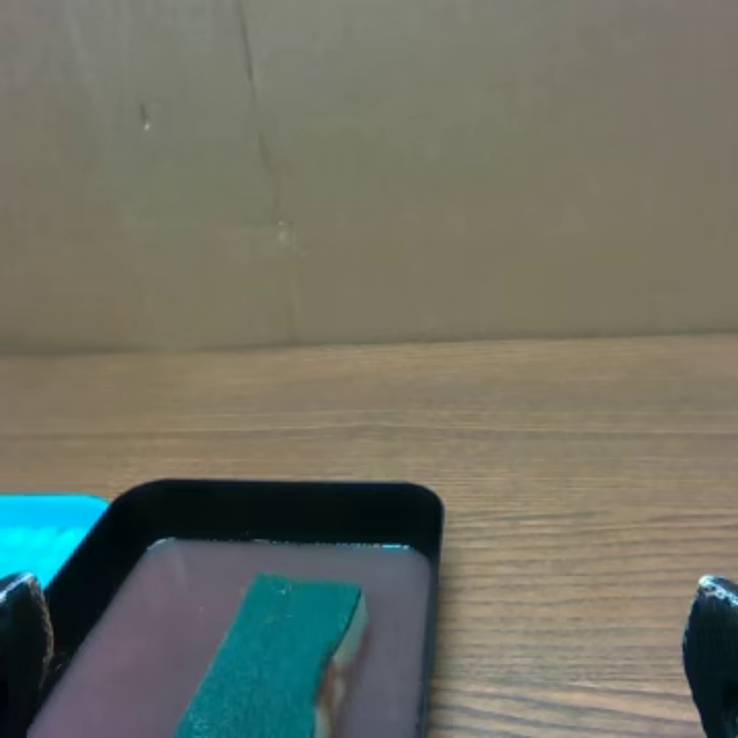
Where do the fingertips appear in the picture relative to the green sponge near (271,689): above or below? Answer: above
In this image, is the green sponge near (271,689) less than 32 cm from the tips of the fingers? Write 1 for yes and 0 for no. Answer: 1
